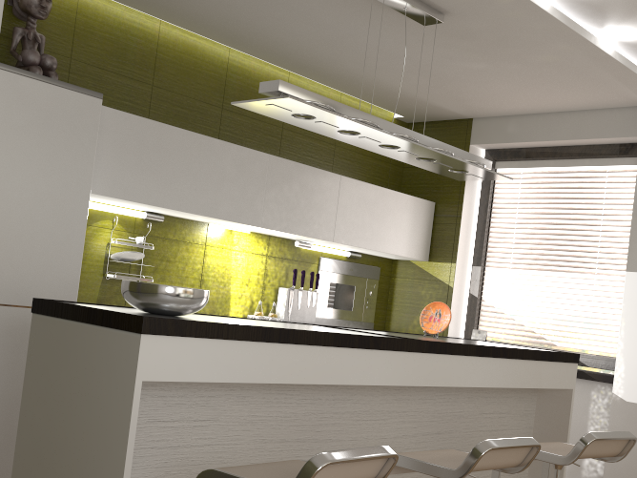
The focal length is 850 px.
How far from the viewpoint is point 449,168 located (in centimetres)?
429

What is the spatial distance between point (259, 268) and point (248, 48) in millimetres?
1359

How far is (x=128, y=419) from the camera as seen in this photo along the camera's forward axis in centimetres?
250

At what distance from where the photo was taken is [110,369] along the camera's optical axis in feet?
8.51

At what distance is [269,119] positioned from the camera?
17.7ft

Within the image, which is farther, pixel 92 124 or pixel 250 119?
pixel 250 119

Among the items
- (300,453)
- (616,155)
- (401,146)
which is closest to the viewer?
(300,453)

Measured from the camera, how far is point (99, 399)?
2609 millimetres

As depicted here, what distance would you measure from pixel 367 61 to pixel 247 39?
714 mm

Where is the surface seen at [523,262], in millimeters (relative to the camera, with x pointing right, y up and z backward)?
(1408, -167, -5898)

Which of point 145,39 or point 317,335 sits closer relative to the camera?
point 317,335

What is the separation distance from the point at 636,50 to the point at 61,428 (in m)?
3.50

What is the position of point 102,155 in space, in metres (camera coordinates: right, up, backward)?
(-1.05, 0.40, -4.10)

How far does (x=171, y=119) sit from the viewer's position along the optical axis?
190 inches

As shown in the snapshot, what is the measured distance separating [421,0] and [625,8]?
0.94m

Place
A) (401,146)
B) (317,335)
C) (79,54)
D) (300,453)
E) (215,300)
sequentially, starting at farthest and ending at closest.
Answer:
(215,300) > (79,54) > (401,146) > (300,453) > (317,335)

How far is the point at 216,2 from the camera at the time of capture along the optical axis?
4264 mm

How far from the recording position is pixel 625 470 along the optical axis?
493 cm

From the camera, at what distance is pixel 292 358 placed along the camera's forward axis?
9.83 feet

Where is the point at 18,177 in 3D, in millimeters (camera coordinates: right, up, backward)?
(-1303, 266, -3637)

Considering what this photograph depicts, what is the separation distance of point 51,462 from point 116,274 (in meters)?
1.92

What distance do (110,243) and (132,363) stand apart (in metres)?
2.12
